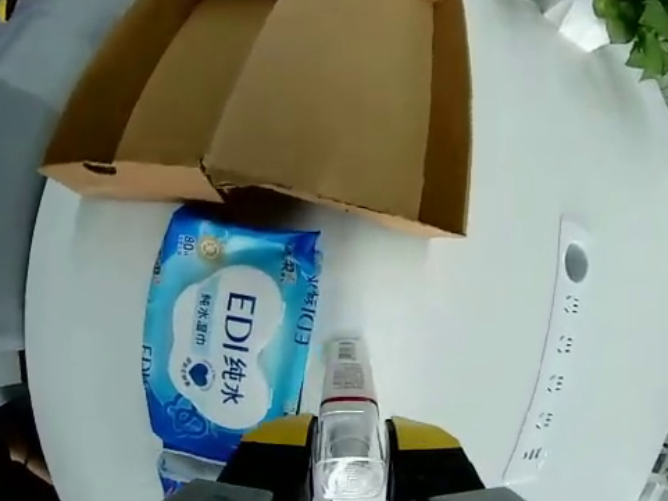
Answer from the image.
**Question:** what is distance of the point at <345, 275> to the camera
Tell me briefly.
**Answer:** In this image, the depth of the point at <345, 275> is roughly 21.7 centimetres.

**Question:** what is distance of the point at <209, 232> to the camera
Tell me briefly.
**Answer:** In this image, the depth of the point at <209, 232> is roughly 17.6 centimetres.

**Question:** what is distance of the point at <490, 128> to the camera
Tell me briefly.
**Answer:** In this image, the depth of the point at <490, 128> is roughly 24.3 centimetres.

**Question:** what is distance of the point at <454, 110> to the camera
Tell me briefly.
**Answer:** In this image, the depth of the point at <454, 110> is roughly 20.3 centimetres.

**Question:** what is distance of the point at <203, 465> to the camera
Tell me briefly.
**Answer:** In this image, the depth of the point at <203, 465> is roughly 15.4 centimetres.

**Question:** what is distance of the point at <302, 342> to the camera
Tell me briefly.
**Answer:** In this image, the depth of the point at <302, 342> is roughly 17.6 centimetres.

